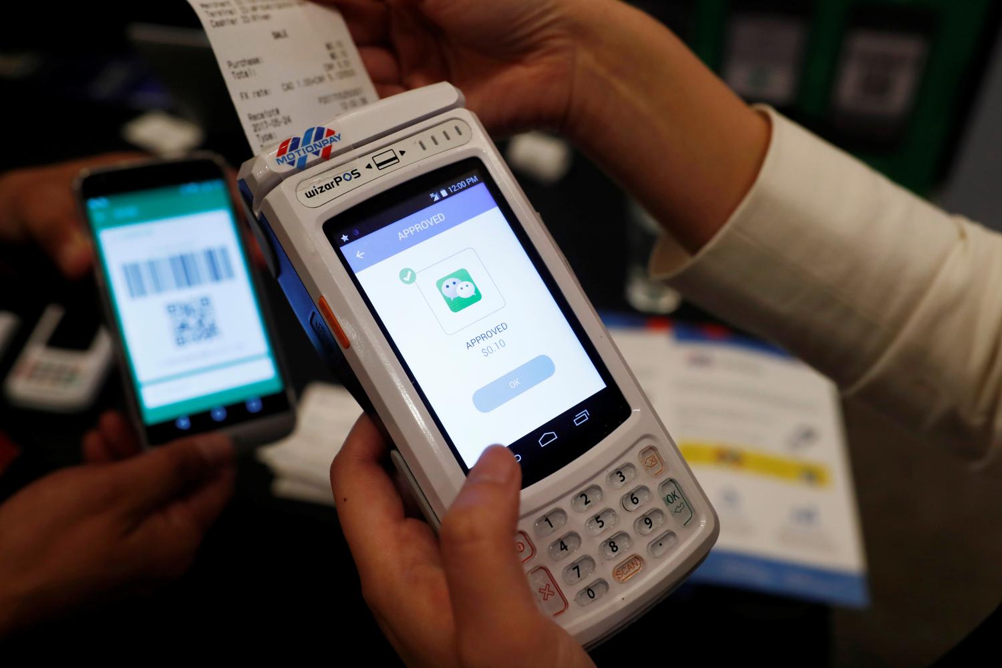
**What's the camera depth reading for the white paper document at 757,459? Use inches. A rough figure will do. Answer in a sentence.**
The depth at the white paper document at 757,459 is 27 inches.

